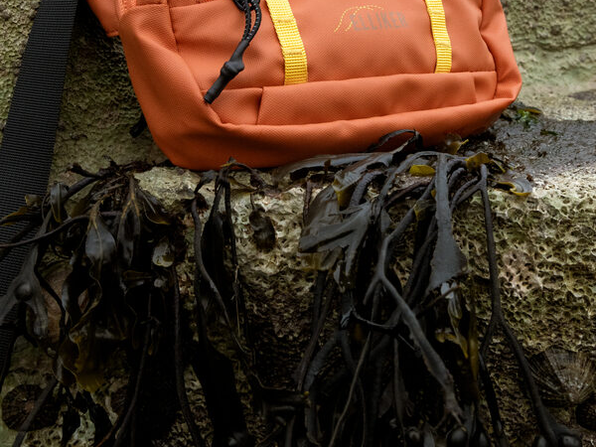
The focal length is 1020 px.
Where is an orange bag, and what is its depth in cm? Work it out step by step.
Position in the image: (312, 35)
Edge pixels: (109, 35), (505, 32)
Apparent span = sqrt((505 - 109)^2 + (35 - 32)^2) = 396 px
Physical span ≈ 21.1 cm
Distance = focal length * physical span / apparent span = 1020 * 21.1 / 396 = 54.3 cm
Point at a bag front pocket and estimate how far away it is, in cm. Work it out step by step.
Position in the image: (340, 22)
Edge pixels: (176, 35), (479, 9)
Apparent span = sqrt((479 - 176)^2 + (35 - 9)^2) = 304 px
Physical span ≈ 16.4 cm
Distance = focal length * physical span / apparent span = 1020 * 16.4 / 304 = 55.0 cm
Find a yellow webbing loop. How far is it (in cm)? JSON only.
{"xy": [287, 37], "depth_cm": 53.2}
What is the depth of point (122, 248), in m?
0.475
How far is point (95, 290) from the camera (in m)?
0.470
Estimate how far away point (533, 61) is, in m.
0.770
